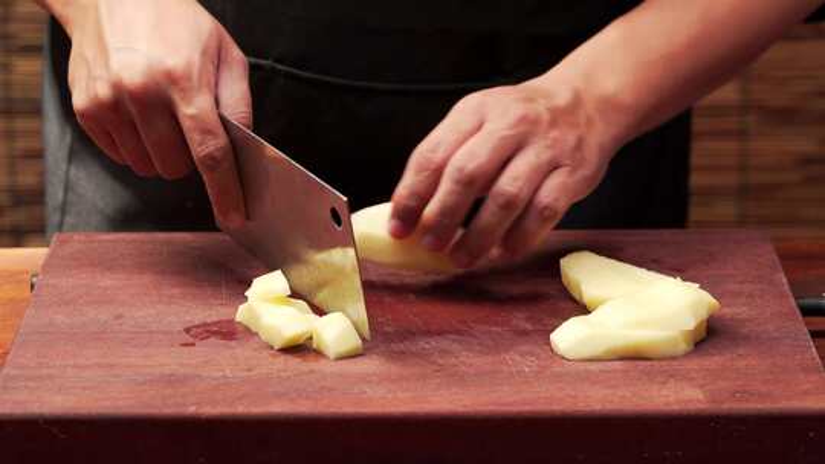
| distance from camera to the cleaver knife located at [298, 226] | 147 centimetres. |
